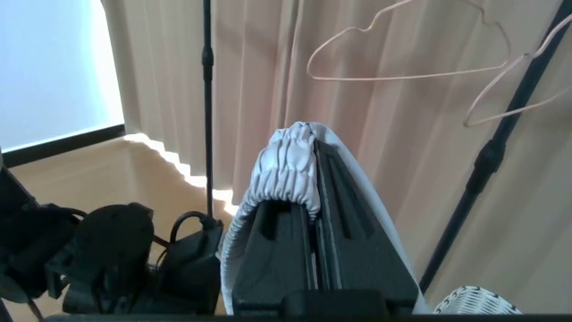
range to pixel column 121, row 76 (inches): 57.9
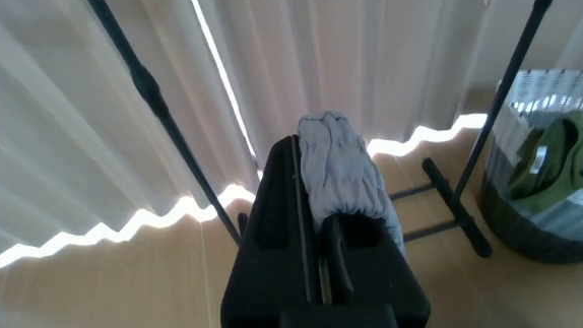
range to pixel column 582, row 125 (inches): 25.7
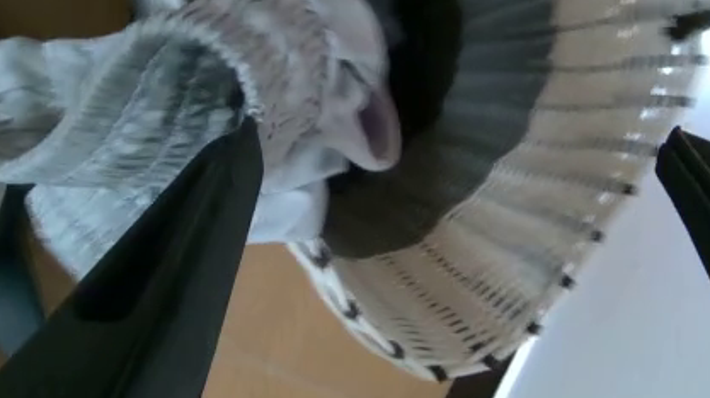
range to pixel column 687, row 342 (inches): 23.3
